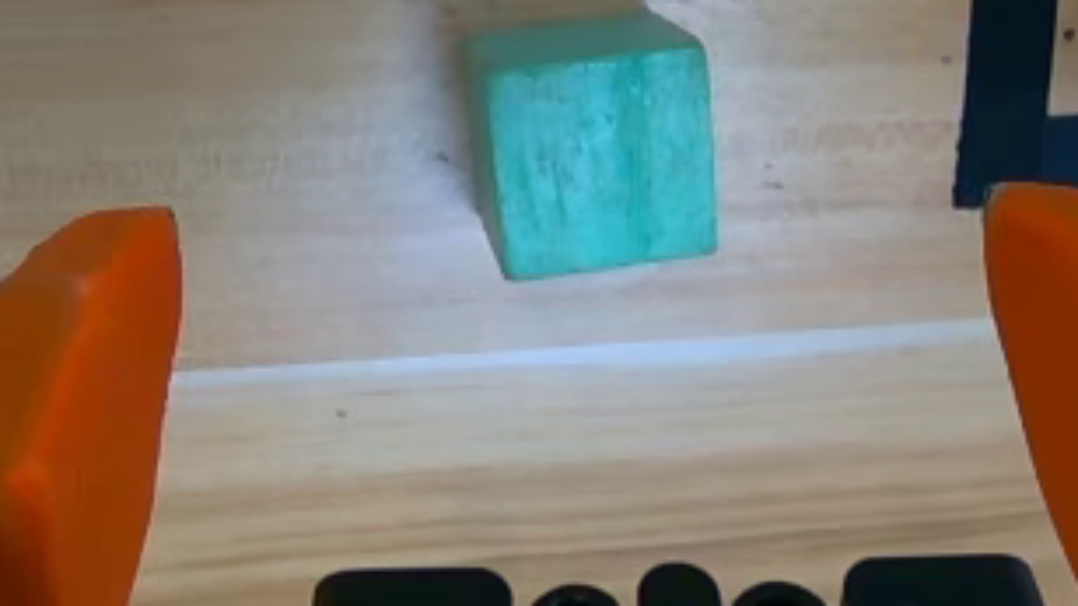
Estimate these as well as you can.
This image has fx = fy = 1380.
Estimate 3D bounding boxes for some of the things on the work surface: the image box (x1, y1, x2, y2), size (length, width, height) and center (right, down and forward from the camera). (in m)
green wooden cube: [466, 11, 718, 280], [0.043, 0.043, 0.041], [0.007, -0.034, 0.268] m

